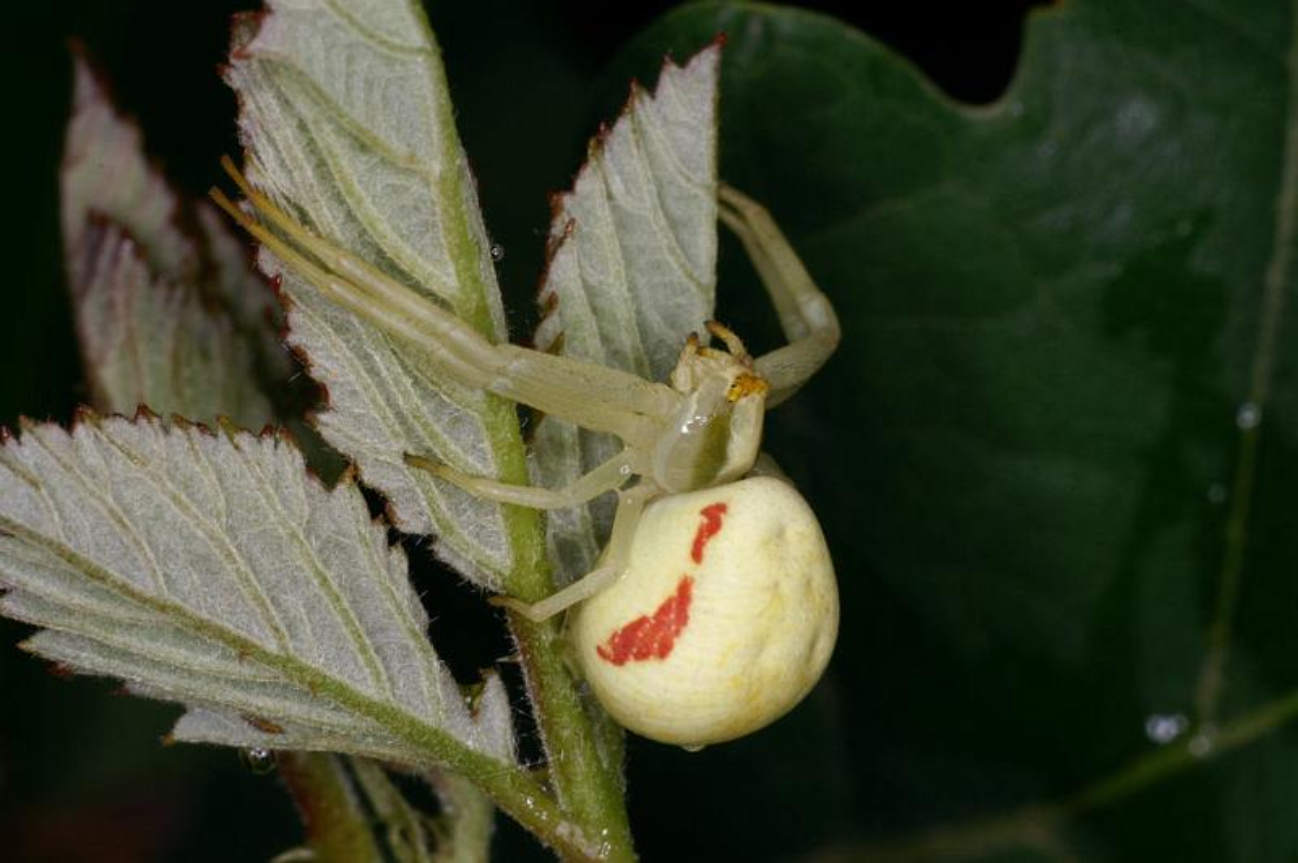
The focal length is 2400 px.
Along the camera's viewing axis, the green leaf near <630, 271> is 0.062 meters out.
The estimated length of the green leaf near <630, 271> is 0.014 meters.
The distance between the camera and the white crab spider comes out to 0.062 meters.
